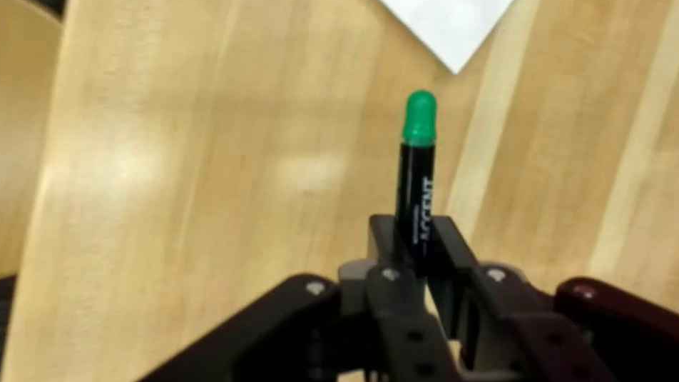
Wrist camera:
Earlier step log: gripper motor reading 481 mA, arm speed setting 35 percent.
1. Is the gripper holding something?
Yes, it is.
2. hey which is further back, point (665, 240) or the spot seen at (419, 174)
Answer in JSON.
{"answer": "point (665, 240)"}
3. How far away does point (506, 148) sit from the point where this was shot? (in inches) Answer in JSON.
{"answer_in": 14.8}
4. Find the depth of point (231, 285). (in inches) Answer in JSON.
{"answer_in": 13.3}
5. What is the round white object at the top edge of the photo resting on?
It isn't round; it has a pointed corner, and it's on the wooden table.
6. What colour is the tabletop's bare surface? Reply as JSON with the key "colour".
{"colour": "light brown"}
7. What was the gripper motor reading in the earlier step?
481 mA
